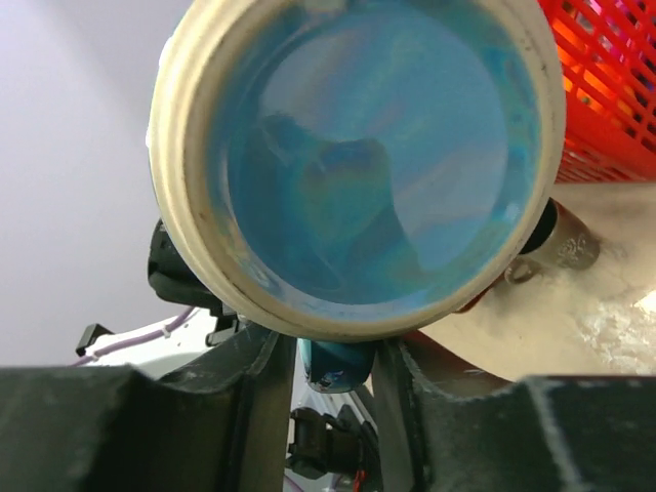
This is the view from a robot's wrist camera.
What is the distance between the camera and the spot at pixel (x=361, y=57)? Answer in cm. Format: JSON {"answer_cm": 8.4}
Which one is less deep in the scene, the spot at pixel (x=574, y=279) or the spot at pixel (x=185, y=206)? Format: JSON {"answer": "spot at pixel (x=185, y=206)"}
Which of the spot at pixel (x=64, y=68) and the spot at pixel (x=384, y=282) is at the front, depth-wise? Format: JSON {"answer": "spot at pixel (x=384, y=282)"}
